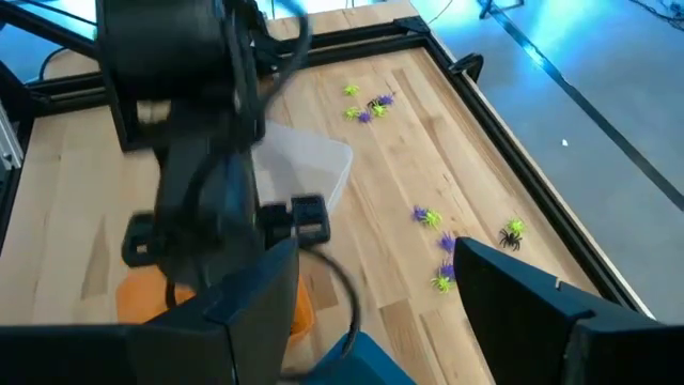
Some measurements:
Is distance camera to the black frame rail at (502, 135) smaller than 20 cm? no
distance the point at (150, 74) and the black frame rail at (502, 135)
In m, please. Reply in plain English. A string stretched from the point at (150, 74) to the black frame rail at (502, 135) would measure 0.524 m.
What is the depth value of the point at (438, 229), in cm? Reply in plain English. The point at (438, 229) appears at a camera distance of 48.5 cm.
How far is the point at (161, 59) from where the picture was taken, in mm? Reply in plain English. From where the picture was taken, the point at (161, 59) is about 190 mm away.
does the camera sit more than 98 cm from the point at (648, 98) yes
